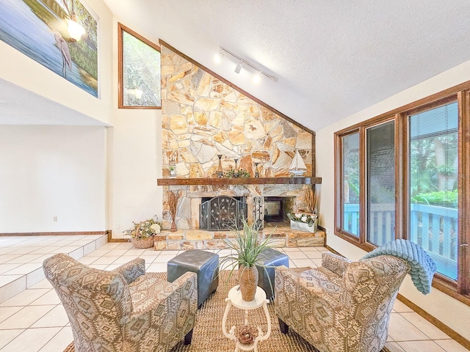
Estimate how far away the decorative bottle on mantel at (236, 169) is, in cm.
416.0
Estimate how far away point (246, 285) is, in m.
1.28
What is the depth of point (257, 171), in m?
4.23
